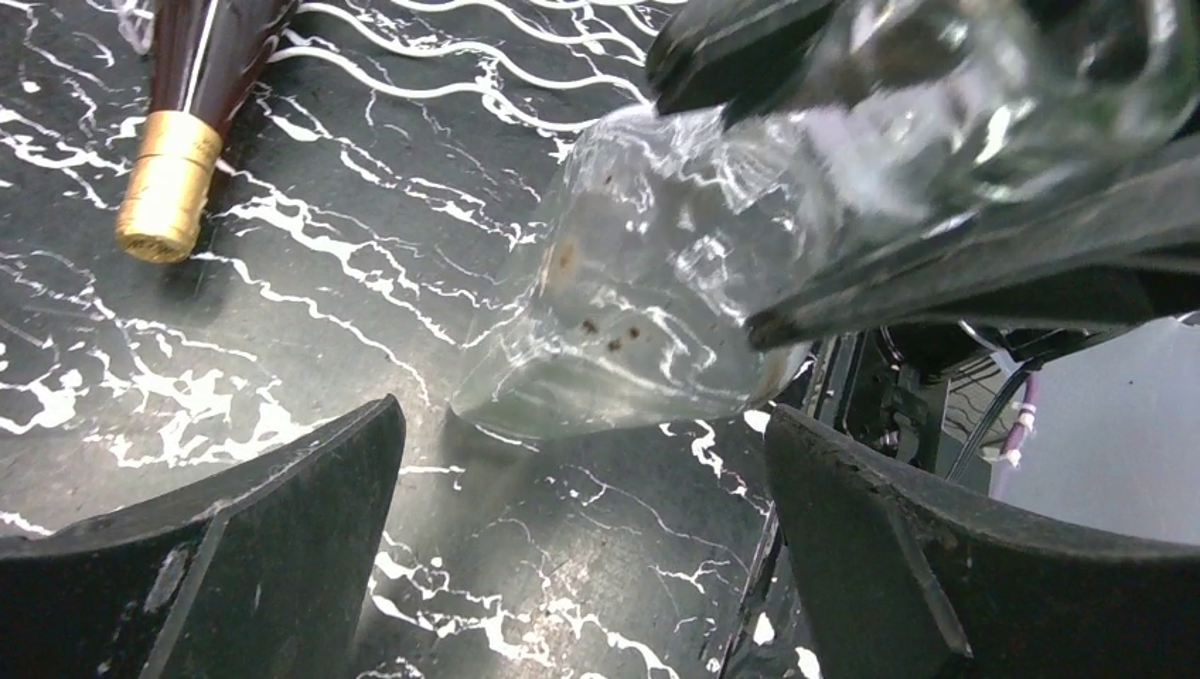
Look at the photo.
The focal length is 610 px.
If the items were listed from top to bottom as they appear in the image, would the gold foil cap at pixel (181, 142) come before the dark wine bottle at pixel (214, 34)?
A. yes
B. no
B
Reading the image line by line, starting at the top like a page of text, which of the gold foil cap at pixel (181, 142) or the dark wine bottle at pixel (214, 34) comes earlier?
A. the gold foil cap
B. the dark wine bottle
B
